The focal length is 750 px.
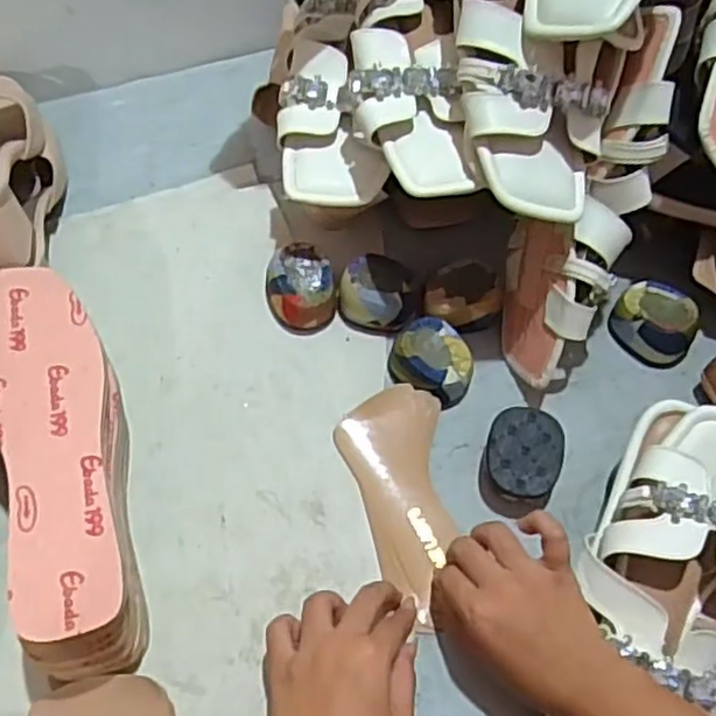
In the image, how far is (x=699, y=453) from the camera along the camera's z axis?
0.468 meters

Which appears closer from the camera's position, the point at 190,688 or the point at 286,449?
the point at 190,688

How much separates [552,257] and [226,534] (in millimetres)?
291

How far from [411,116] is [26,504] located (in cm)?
33.0

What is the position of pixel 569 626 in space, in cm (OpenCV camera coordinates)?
(11.7, 14.9, 41.6)

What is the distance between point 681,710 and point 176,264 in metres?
0.454

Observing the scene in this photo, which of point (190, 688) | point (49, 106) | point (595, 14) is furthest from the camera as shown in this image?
point (49, 106)

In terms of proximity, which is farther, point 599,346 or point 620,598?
point 599,346

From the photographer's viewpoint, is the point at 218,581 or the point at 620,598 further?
the point at 218,581

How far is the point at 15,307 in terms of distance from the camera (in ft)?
1.575

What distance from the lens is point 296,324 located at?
55.8 cm

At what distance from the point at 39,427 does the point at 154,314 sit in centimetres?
15.8

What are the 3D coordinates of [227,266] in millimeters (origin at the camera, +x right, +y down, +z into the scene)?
(-103, -72, 594)

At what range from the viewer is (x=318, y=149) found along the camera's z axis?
1.741ft

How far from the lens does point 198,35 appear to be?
680 millimetres

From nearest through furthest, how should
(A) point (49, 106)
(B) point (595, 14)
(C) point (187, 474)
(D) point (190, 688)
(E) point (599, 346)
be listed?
(B) point (595, 14) → (D) point (190, 688) → (C) point (187, 474) → (E) point (599, 346) → (A) point (49, 106)

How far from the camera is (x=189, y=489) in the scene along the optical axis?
51.8 cm

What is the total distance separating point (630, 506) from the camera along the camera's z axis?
18.11 inches

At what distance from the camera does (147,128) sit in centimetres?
66.1

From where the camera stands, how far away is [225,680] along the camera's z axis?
0.462 metres

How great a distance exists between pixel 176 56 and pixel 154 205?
15.9 cm

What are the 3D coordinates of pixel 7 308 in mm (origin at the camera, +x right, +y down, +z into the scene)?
(-224, -32, 479)

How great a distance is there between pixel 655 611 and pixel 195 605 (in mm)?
282
